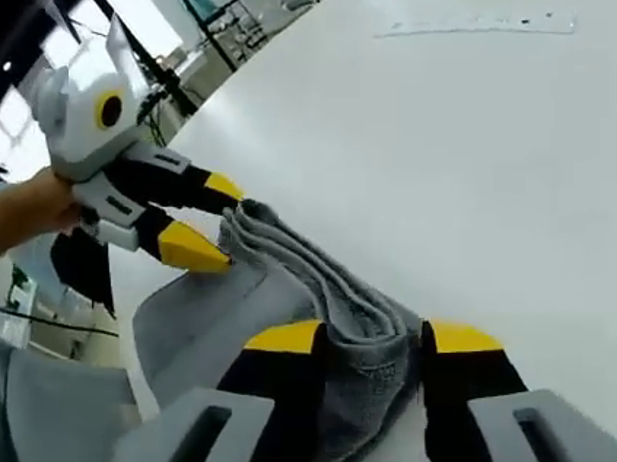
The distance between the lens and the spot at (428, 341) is 9.4 centimeters.
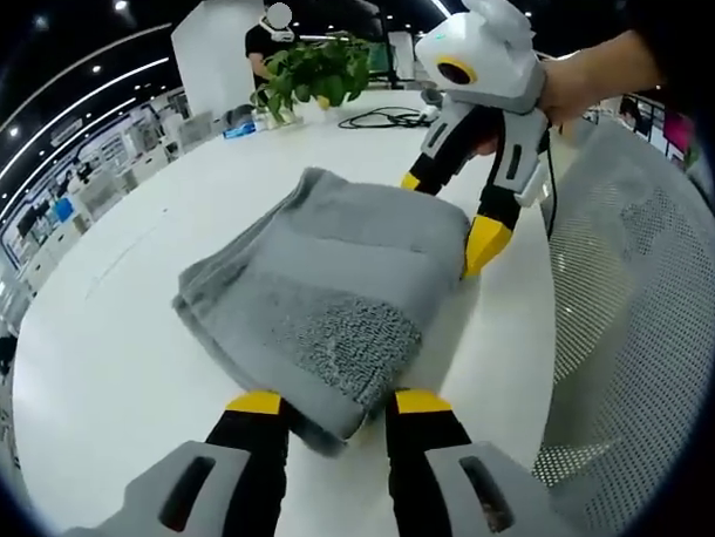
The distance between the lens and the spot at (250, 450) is 5.5 centimeters.
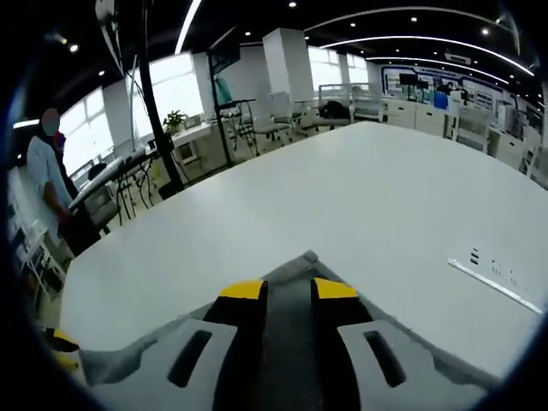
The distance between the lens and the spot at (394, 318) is 10.2 centimeters.
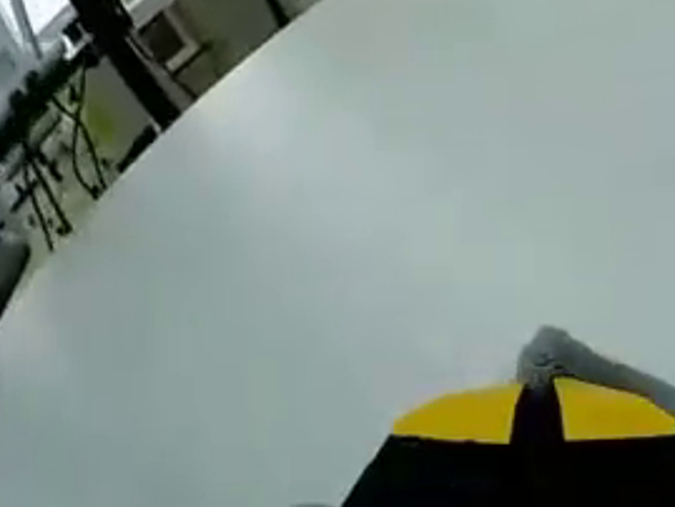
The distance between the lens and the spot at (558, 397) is 10.3 centimeters.
